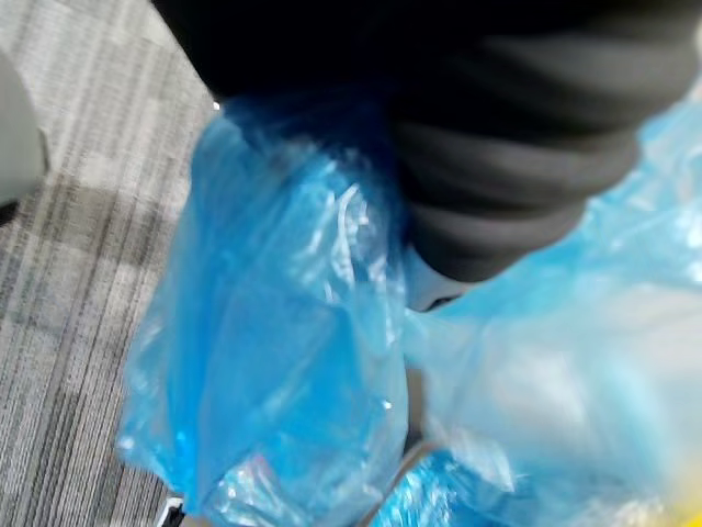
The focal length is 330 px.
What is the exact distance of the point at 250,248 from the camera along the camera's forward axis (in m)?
0.069

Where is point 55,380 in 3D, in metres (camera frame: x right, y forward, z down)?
(-0.387, 0.419, 0.135)

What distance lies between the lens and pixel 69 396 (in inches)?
16.78

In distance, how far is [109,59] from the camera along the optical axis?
0.432m

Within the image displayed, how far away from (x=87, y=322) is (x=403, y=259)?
20.42 inches

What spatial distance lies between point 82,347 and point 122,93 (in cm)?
33.7

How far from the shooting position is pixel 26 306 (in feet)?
1.331

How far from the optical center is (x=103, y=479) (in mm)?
443

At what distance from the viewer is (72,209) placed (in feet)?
1.389

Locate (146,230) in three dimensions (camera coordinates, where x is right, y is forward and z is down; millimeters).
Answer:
(-295, 458, -61)

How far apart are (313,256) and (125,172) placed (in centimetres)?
50.5

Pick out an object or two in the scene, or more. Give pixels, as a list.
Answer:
- bag [286,362]

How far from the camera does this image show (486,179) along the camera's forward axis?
0.051 meters

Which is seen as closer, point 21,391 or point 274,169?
point 274,169

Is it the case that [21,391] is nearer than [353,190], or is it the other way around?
[353,190]

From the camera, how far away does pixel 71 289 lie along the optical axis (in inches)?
16.72

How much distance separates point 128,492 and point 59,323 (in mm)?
248

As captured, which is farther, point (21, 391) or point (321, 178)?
point (21, 391)
